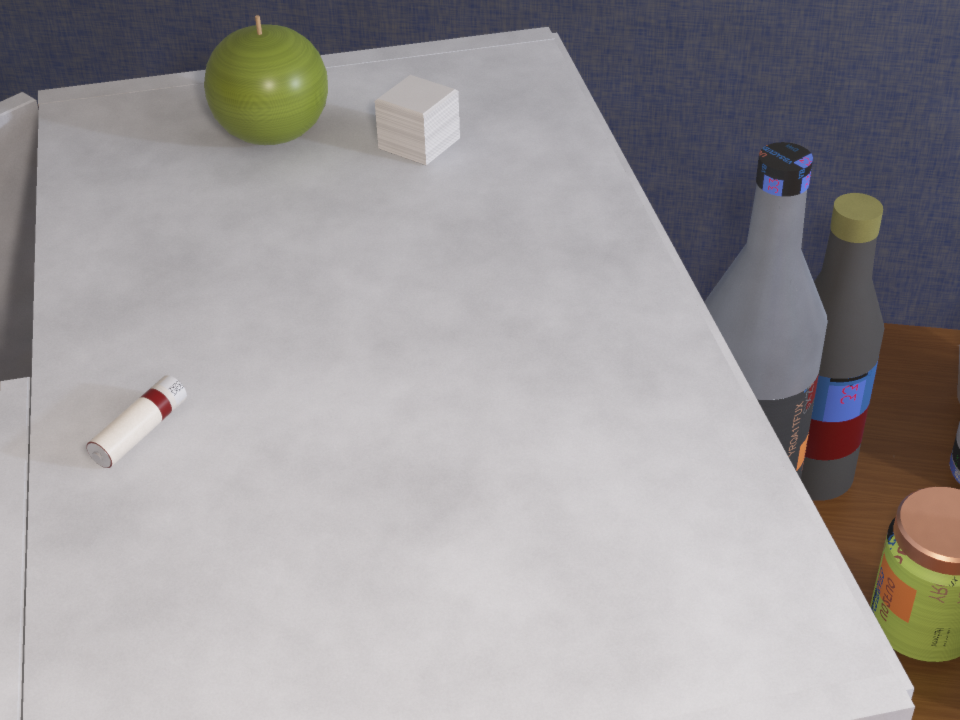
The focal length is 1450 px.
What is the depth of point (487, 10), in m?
1.42
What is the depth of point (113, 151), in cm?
81.9
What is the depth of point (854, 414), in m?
0.98
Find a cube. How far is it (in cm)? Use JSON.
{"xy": [417, 119], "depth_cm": 78.2}
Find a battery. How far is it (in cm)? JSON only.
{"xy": [136, 421], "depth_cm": 62.9}
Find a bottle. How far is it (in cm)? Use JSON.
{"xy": [845, 347], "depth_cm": 94.0}
